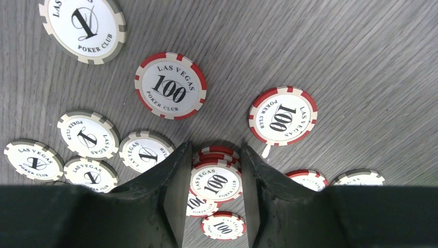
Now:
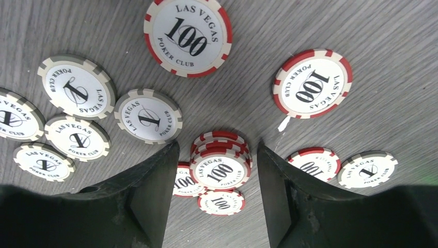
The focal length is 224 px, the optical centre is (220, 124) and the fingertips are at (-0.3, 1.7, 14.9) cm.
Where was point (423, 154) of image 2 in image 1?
[409, 169]
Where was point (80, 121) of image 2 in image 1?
[91, 161]
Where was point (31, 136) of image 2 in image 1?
[53, 176]
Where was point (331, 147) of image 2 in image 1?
[316, 169]
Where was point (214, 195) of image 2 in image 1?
[215, 220]
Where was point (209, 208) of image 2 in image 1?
[213, 233]
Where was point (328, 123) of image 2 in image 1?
[307, 147]
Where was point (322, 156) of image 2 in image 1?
[308, 178]
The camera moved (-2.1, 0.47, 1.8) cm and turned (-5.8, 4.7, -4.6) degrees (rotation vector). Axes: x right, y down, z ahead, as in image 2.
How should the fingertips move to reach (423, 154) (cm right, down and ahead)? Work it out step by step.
In image 1: (409, 169)
Lens distortion: small
Corrected for the turn = (409, 169) rotated by (5.8, -4.7, 4.6) degrees = (374, 157)
Shift in x = 374 - 423 = -49 px
Pixels from centre = 374 - 220 = 154 px
Depth = (focal length · move right - pixels from centre · move ahead) / shift = (224 · (-2.1) - 154 · 1.8) / (-49) = (-470.4 - 277.2) / (-49) = -747.6 / (-49) = 15.3 cm
Right of the camera ≈ 14.1 cm
Down from the camera ≈ 2.1 cm
Offset = (right, down, depth) - fingertips = (14.1, 2.1, 15.3) - (-0.3, 1.7, 14.9) = (14.4, 0.4, 0.4) cm
Would the fingertips close on that exact spot? no
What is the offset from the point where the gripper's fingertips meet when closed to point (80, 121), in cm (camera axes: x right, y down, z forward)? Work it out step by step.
In image 1: (91, 161)
Lens distortion: small
Corrected for the turn = (91, 161) rotated by (5.8, -4.7, 4.6) degrees = (65, 128)
Shift in x = 65 - 80 = -15 px
Pixels from centre = 65 - 220 = -155 px
Depth = (focal length · move right - pixels from centre · move ahead) / shift = (224 · (-2.1) - (-155) · 1.8) / (-15) = (-470.4 - (-279)) / (-15) = -191.4 / (-15) = 12.8 cm
Right of the camera = (x - centre x) · depth / focal length = (80 - 220) · 12.8 / 224 = -8.0 cm
Down from the camera = (y - centre y) · depth / focal length = (121 - 124) · 12.8 / 224 = -0.2 cm
Offset = (right, down, depth) - fingertips = (-8.0, -0.2, 12.8) - (-0.3, 1.7, 14.9) = (-7.7, -1.9, -2.1) cm
Would the fingertips close on that exact spot? no
